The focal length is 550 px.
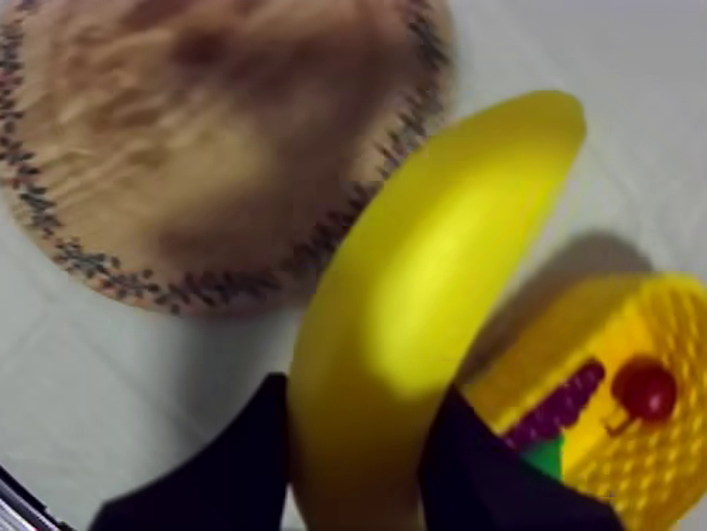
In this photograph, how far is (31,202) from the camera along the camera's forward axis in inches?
11.82

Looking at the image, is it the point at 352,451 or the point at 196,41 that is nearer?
the point at 352,451

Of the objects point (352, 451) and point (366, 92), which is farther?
point (366, 92)

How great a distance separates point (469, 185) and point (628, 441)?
1.227ft

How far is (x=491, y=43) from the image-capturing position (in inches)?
12.94

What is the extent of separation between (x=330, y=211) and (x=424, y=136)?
0.234 ft

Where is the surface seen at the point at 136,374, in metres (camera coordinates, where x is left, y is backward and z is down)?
(0.142, -0.333, 0.071)

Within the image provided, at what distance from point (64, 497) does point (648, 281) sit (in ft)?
1.357

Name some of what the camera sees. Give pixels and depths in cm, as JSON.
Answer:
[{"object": "banana", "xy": [431, 269], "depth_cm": 8.7}, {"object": "round wooden board", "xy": [184, 126], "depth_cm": 31.3}, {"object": "basket", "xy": [706, 339], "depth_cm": 31.1}]

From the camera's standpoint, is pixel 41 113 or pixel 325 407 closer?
pixel 325 407

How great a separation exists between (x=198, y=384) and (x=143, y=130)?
16.4cm

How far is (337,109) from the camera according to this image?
320mm

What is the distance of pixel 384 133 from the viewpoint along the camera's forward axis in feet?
1.053

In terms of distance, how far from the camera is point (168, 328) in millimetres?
331

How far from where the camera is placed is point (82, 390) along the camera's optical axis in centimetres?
33.0

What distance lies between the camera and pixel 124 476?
1.127ft

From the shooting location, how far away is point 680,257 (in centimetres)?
37.0

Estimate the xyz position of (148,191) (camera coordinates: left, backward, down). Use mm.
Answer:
(124, -315, -45)
